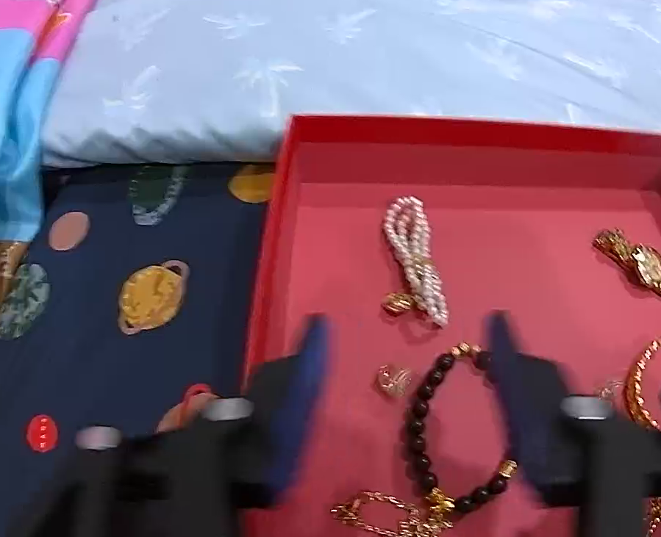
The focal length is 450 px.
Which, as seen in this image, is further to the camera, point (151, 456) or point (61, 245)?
point (61, 245)

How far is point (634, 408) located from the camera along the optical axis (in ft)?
0.549

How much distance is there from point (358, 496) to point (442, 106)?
0.201m

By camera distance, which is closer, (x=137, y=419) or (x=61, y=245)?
(x=137, y=419)

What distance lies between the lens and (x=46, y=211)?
0.260 metres

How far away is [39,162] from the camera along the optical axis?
0.792ft

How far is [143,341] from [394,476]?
0.430 ft

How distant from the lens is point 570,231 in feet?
0.735

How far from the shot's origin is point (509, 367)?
9.3 centimetres

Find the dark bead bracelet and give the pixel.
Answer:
(454,433)

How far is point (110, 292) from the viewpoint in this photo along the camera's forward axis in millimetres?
225

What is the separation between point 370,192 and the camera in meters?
0.241

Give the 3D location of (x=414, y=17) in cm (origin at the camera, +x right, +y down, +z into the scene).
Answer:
(5.5, -17.7, 28.1)

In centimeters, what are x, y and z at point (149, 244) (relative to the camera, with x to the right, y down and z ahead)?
(-10.2, -1.1, 24.0)

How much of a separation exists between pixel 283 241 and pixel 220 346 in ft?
0.189

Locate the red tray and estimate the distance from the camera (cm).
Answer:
[479, 139], 21.5 cm

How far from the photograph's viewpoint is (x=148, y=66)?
0.849 ft

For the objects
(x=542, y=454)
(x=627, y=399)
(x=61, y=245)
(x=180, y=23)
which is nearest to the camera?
(x=542, y=454)
